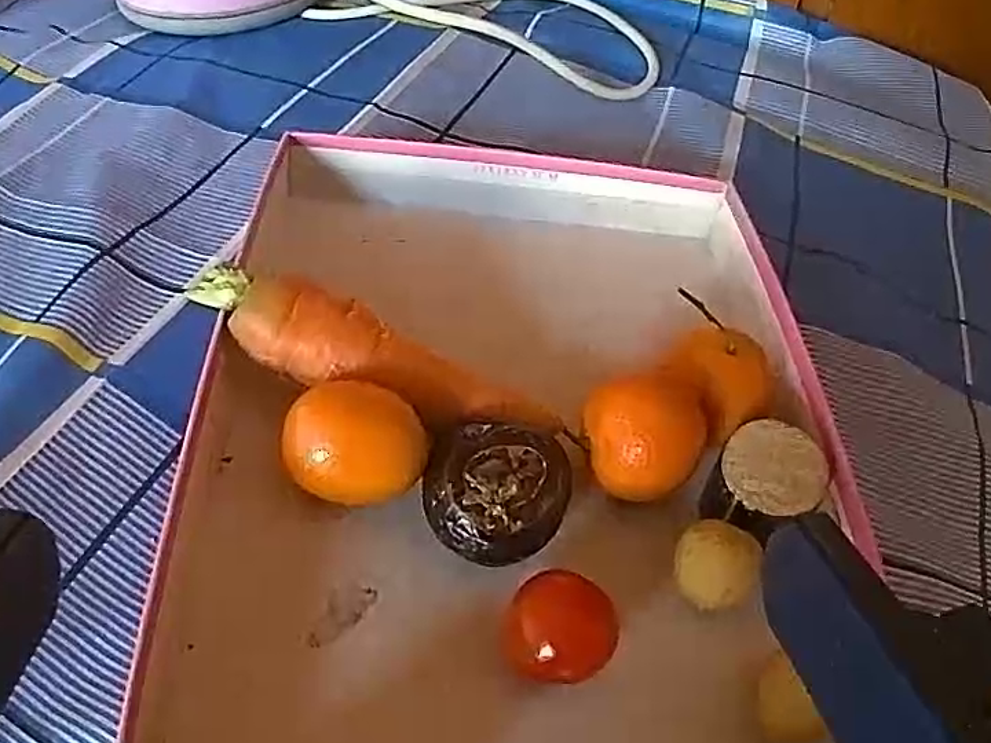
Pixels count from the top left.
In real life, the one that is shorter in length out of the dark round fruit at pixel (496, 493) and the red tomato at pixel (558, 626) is the red tomato.
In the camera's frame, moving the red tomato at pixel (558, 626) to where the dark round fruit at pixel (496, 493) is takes 1.3 centimeters left, 2.7 centimeters up and 3.0 centimeters forward.
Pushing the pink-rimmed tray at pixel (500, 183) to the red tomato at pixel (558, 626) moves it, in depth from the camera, closer
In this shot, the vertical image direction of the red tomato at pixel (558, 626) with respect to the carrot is down.
